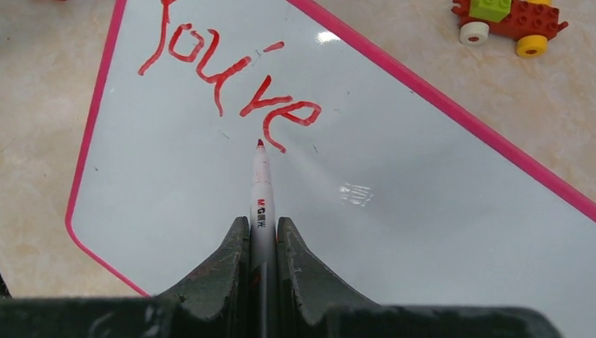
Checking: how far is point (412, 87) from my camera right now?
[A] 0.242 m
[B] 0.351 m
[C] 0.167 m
C

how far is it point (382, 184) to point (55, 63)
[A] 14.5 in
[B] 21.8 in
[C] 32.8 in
A

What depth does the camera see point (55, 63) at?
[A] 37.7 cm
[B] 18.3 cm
A

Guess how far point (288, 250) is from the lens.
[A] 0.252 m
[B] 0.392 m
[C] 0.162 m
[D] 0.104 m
D

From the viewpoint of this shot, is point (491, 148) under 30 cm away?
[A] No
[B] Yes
B

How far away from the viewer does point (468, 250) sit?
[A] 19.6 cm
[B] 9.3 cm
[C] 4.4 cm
A

